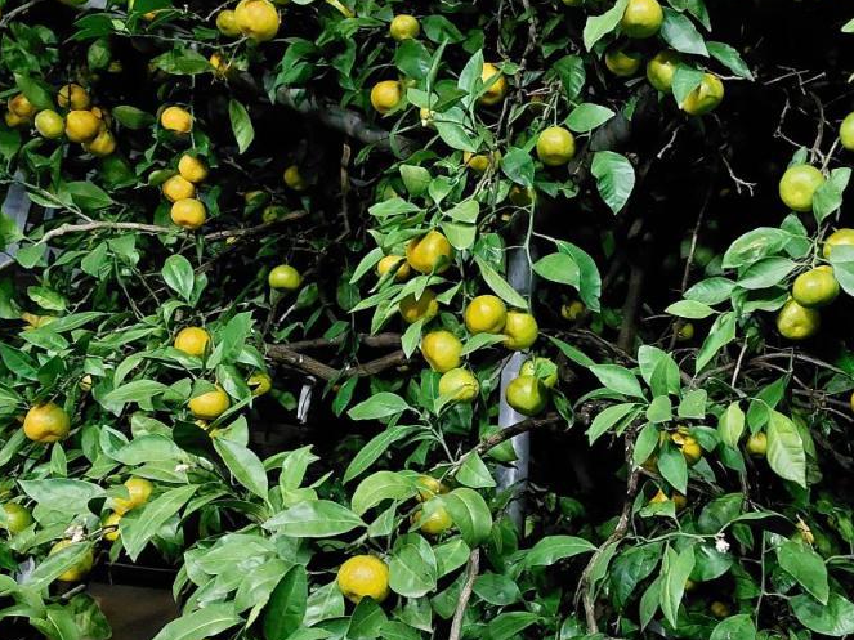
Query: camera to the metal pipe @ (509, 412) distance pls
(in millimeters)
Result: 1431mm.
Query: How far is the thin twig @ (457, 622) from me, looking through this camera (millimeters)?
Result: 1058mm.
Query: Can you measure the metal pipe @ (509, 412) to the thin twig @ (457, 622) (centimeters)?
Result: 41.3cm.
